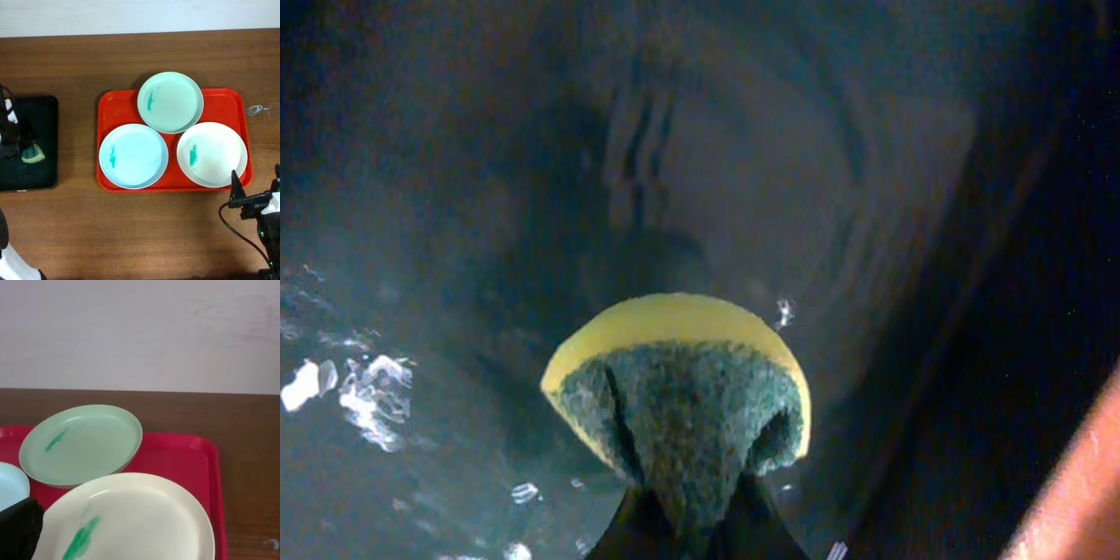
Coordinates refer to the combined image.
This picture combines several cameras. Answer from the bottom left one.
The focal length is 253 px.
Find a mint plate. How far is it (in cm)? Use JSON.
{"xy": [80, 445], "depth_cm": 41.4}
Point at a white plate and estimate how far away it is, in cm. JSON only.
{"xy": [128, 518], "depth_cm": 29.4}
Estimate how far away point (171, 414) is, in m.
0.522
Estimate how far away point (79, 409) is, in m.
0.469
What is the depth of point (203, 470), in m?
0.369
